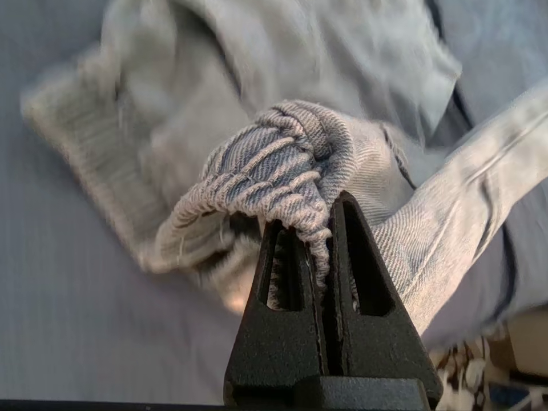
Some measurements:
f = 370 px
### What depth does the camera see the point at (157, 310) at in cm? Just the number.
23

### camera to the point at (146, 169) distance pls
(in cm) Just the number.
22

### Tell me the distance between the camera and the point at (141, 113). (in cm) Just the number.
22

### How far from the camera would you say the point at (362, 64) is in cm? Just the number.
35

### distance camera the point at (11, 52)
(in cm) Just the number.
21

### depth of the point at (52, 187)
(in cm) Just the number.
21

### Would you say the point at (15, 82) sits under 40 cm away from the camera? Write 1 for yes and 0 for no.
1

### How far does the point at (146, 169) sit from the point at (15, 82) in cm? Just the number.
8

